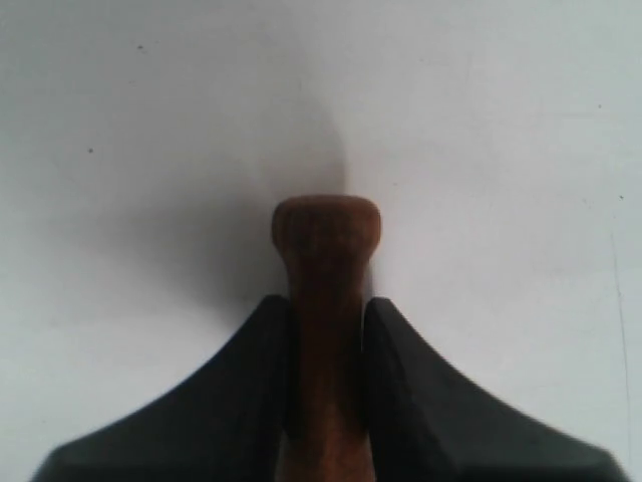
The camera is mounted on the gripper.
[request] What's the range from the camera to point column 542, row 126?
[reply] About 13.7cm
[request] What's the range from the camera to point column 98, row 419?
[reply] About 12.6cm
[request] What's the range from the camera to point column 39, row 357?
[reply] About 12.2cm
[request] What's the range from the camera to point column 362, row 401?
[reply] About 11.1cm
[request] What's the range from the camera to point column 295, row 262?
[reply] About 11.1cm
[request] What's the range from the camera to point column 44, row 413?
[reply] About 12.4cm
